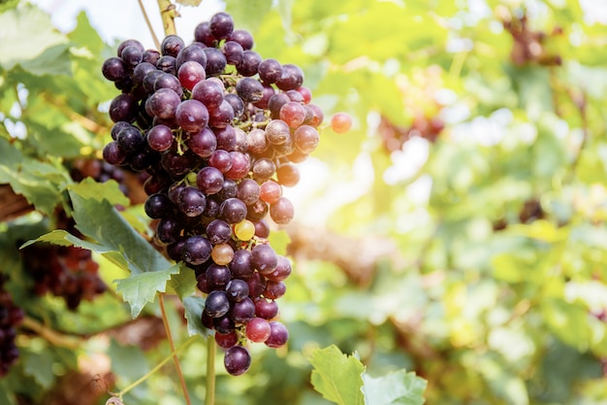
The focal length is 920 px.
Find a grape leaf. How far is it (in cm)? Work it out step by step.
Location: (115, 234)
Endpoints: (70, 196), (175, 271)
Apparent span = sqrt((175 - 70)^2 + (271 - 196)^2) = 129 px
Physical span ≈ 8.0 cm
Depth = focal length * physical span / apparent span = 920 * 8.0 / 129 = 57.1 cm
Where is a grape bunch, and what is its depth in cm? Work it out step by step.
Location: (215, 167)
Endpoints: (198, 24), (247, 368)
Apparent span = sqrt((247 - 198)^2 + (368 - 24)^2) = 347 px
Physical span ≈ 19.4 cm
Depth = focal length * physical span / apparent span = 920 * 19.4 / 347 = 51.4 cm
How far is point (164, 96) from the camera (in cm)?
48.5
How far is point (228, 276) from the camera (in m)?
0.504
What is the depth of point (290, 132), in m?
0.526
